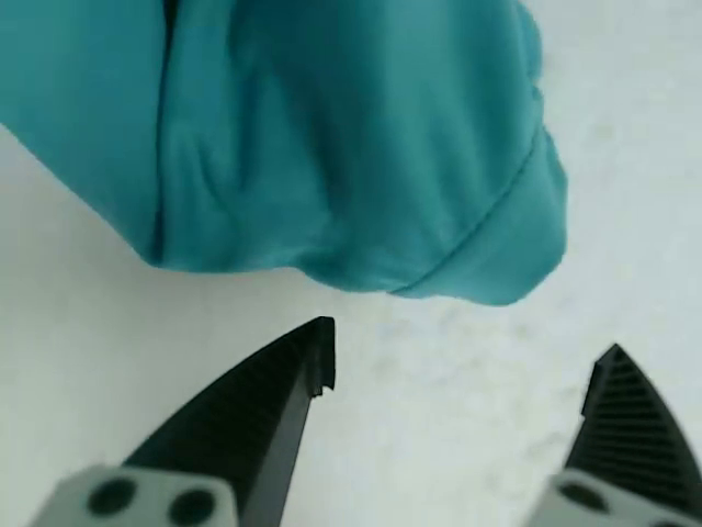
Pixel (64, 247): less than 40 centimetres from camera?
yes
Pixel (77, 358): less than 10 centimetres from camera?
no
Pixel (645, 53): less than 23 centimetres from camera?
yes
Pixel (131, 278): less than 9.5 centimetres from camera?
no
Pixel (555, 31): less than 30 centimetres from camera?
yes
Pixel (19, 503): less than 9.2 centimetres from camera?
no
